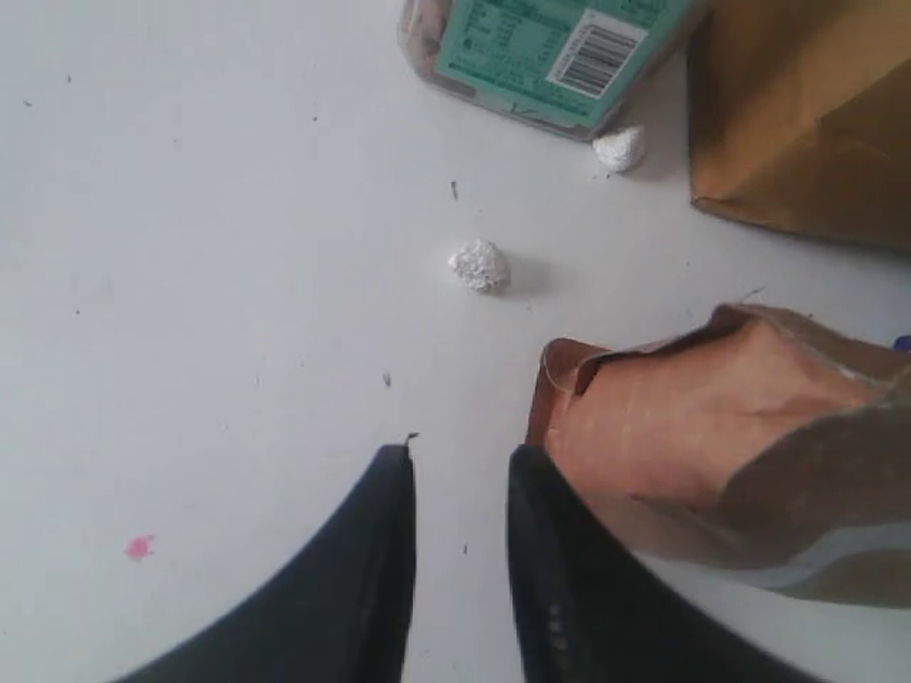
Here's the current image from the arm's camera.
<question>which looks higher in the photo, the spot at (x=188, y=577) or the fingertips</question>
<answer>The fingertips are higher in the photo.</answer>
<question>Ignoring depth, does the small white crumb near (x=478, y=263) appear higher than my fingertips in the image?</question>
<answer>Yes.</answer>
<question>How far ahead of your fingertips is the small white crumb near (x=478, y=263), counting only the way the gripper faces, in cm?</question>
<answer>Close to 13.1 cm.</answer>
